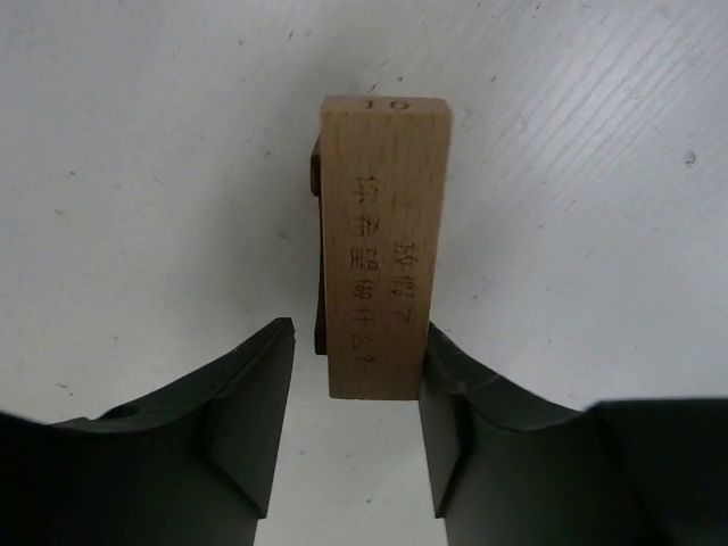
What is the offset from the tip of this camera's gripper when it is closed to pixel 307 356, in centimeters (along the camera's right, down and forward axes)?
(-1.7, 1.3, 2.0)

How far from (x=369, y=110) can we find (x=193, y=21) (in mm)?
60

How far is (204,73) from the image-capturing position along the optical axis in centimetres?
11.5

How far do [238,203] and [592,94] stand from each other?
104 millimetres

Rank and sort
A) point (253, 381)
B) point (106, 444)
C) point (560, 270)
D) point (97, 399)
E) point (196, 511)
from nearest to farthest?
point (106, 444)
point (196, 511)
point (253, 381)
point (560, 270)
point (97, 399)

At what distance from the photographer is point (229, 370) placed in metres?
0.098

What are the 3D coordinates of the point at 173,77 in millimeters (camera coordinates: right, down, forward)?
(-51, -53, 116)

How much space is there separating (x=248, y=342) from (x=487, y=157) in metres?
0.084

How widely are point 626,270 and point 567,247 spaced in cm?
2.3

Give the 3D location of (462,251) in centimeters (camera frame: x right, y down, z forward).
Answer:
(3.1, -0.9, 14.4)

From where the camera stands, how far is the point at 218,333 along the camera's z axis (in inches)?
6.44

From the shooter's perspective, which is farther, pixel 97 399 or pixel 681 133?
pixel 97 399

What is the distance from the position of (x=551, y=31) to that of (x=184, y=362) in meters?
0.161

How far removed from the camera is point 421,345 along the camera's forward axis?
11.3 centimetres

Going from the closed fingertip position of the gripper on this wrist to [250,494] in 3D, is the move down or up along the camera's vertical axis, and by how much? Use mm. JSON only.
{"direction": "down", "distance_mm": 32}

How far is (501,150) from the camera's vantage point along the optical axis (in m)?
0.126

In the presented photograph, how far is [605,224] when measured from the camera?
13.8 centimetres

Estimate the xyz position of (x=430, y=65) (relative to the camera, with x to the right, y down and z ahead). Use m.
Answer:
(0.016, -0.055, 0.114)

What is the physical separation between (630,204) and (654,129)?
0.022 m

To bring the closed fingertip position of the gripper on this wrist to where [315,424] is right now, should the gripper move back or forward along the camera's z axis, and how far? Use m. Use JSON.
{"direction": "forward", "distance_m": 0.041}

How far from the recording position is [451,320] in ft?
0.521

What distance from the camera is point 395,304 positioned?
106mm

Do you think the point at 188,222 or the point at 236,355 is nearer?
the point at 236,355

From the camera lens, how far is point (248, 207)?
5.35 inches

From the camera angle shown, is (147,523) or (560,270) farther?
(560,270)

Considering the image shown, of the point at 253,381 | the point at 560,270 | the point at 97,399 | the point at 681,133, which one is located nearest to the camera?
the point at 253,381

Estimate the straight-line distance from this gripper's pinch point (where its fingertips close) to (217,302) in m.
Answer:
0.048
